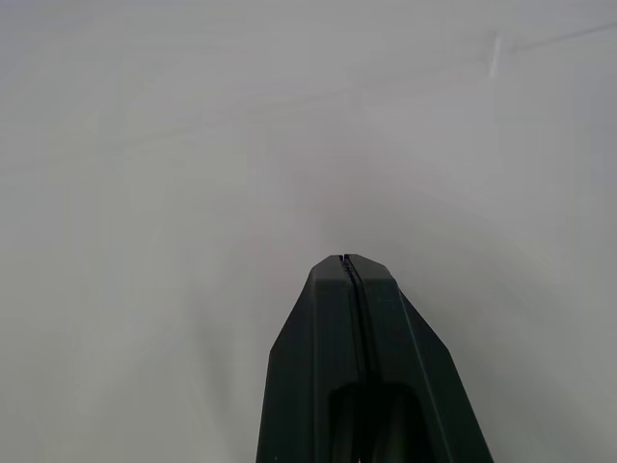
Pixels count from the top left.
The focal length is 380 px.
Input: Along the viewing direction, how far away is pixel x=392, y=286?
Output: Approx. 72 mm.
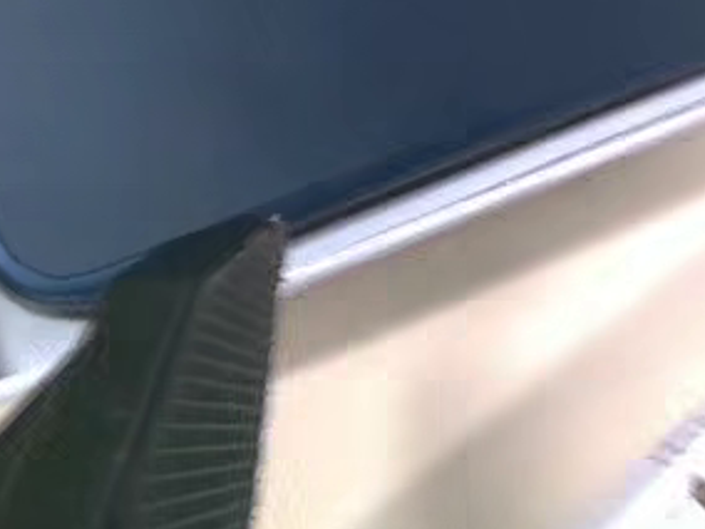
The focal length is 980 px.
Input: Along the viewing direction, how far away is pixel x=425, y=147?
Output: Approx. 136 mm.
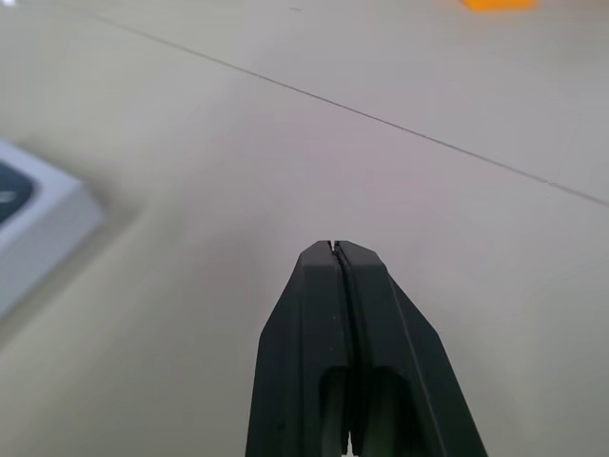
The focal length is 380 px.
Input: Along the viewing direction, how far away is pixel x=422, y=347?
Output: Approx. 63 mm.
